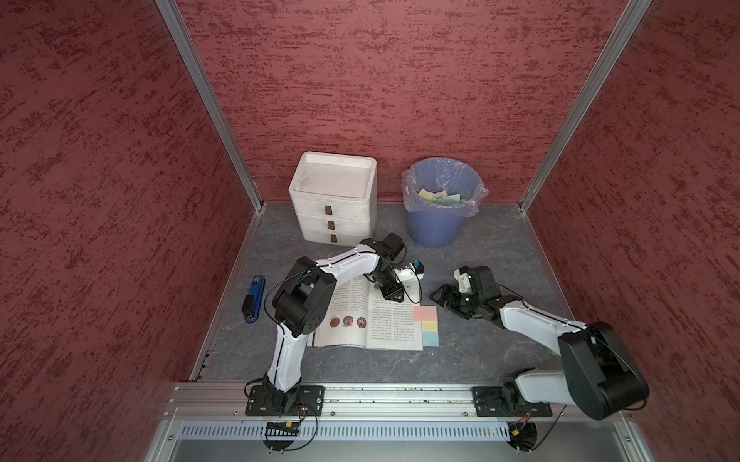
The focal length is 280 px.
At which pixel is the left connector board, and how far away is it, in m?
(272, 429), 0.736 m
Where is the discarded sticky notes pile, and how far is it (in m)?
(441, 196), 1.061 m
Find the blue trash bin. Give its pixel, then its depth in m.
(435, 225), 0.983 m
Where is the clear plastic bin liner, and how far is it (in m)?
(435, 184), 1.063 m
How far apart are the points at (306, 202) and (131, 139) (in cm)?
45.2
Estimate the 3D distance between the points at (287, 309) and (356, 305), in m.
0.37
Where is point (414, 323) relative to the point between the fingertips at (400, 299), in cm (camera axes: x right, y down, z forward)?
4.3, 7.1, -2.3
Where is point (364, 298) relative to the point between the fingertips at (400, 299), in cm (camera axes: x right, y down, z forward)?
-11.9, -0.5, 0.1
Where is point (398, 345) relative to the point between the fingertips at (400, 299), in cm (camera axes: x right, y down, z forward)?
-1.0, 12.7, -5.5
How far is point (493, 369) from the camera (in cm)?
81.3
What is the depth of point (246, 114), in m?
0.95
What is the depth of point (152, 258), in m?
0.69
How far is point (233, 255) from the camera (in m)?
1.09
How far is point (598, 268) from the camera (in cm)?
85.5
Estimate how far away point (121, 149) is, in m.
0.60
